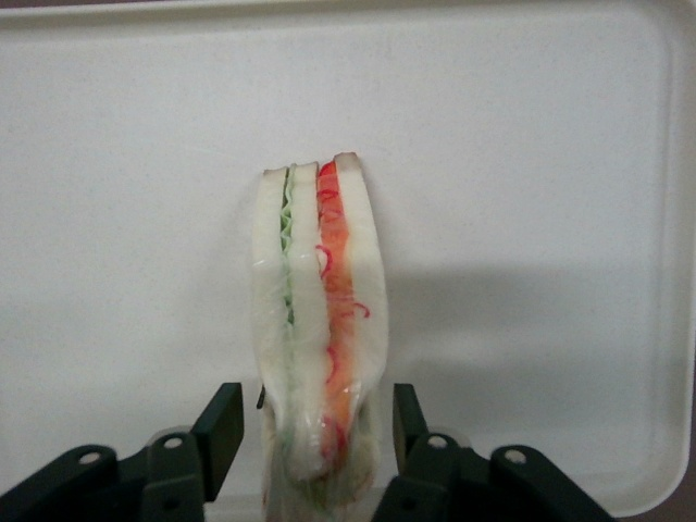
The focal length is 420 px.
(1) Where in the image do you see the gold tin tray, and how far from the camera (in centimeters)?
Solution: can't see any gold tin tray
(2) Measure how far the surface at x=456, y=165 and the cream-white tray near x=523, y=163 are from each other. (Unit: centimeters) Round it.
Solution: 3 cm
